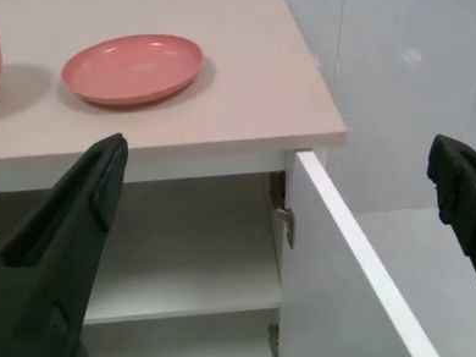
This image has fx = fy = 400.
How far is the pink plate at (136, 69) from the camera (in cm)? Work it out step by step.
Real size ≈ 16.6 cm
Endpoints: (64, 80), (202, 60)
Apparent size = √((202 − 64)² + (80 − 60)²) = 139 px
Depth = focal length × real size / apparent size = 400 × 16.6 / 139 = 47.8 cm
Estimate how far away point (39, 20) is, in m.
0.663
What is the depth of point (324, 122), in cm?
39.7
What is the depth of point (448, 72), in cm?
110.4
